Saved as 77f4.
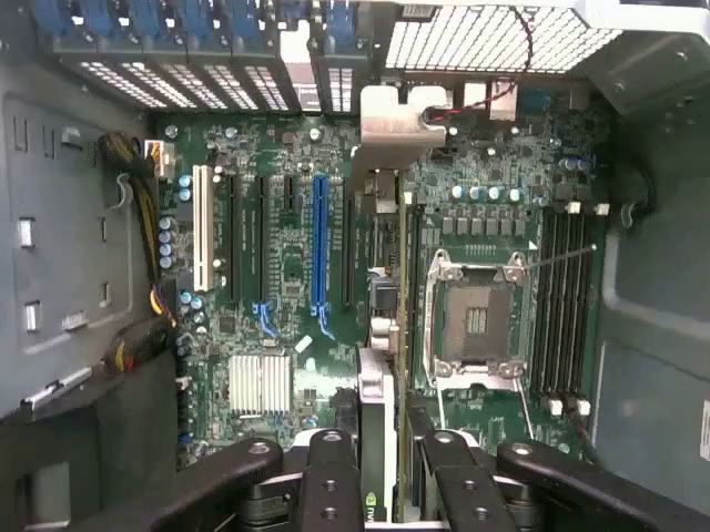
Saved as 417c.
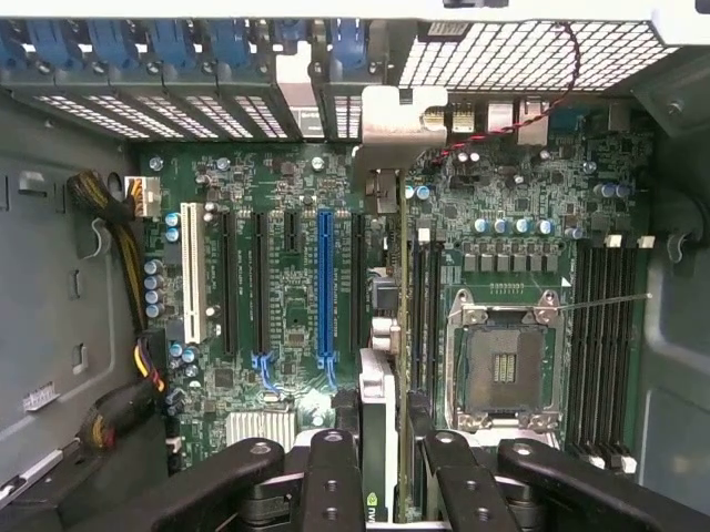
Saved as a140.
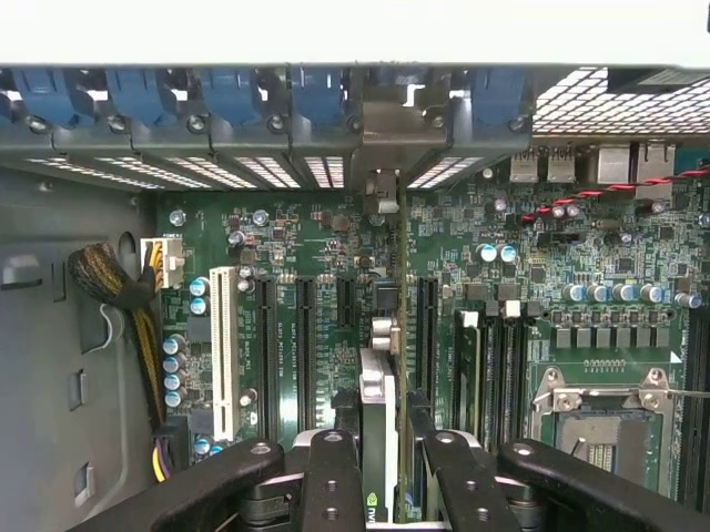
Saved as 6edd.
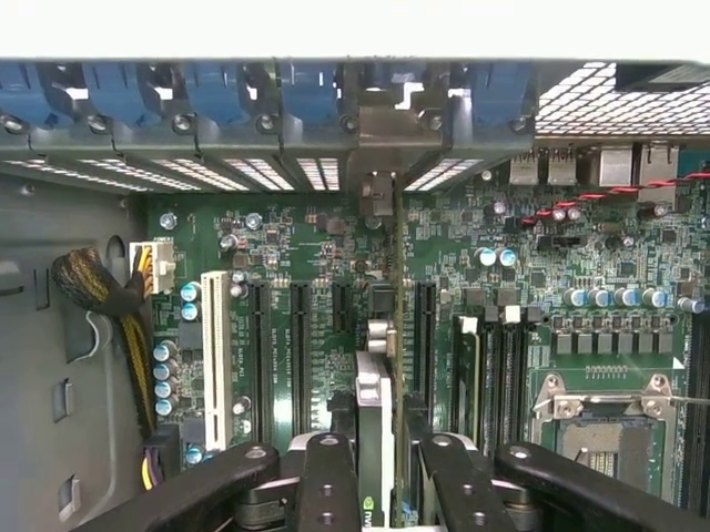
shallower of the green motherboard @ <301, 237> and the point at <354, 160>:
point at <354, 160>
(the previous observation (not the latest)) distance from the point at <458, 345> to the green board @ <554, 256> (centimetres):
6.8
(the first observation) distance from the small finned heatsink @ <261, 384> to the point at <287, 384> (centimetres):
2.0
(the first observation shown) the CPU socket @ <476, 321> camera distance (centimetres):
32.1
